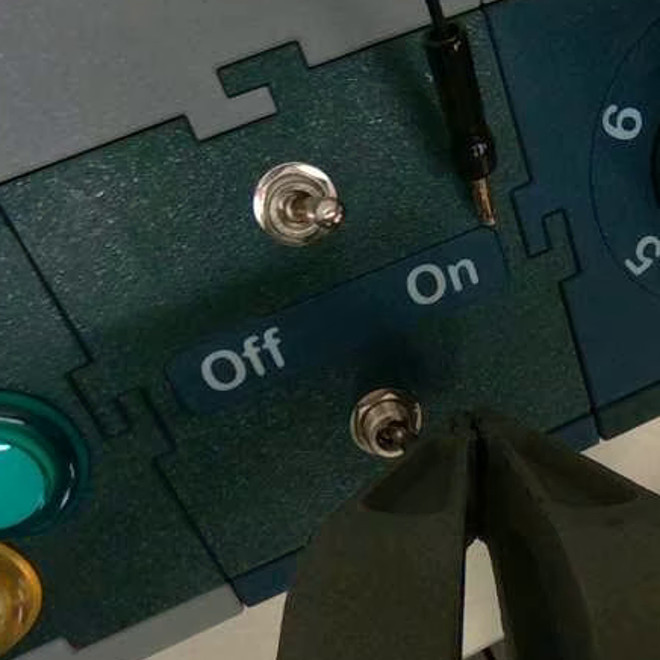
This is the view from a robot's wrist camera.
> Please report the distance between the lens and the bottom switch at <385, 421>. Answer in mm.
152 millimetres, roughly.
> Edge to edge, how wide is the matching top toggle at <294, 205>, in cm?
Close to 1.7 centimetres.
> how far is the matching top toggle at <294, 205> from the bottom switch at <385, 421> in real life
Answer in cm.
Roughly 5.3 centimetres in a straight line.
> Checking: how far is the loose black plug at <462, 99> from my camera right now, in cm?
Somewhere near 11.7 centimetres.
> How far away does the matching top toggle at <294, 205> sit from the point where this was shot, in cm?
Estimated at 13.2 centimetres.
